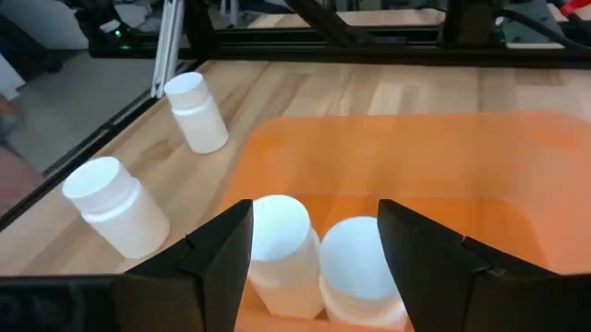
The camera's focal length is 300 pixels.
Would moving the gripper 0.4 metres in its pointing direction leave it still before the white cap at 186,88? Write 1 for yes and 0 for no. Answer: 0
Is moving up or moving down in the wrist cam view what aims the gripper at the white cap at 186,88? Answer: Up
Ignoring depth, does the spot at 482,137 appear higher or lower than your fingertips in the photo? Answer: Higher
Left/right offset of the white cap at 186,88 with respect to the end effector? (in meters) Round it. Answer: Left 0.10 metres
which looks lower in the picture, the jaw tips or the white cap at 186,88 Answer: The jaw tips
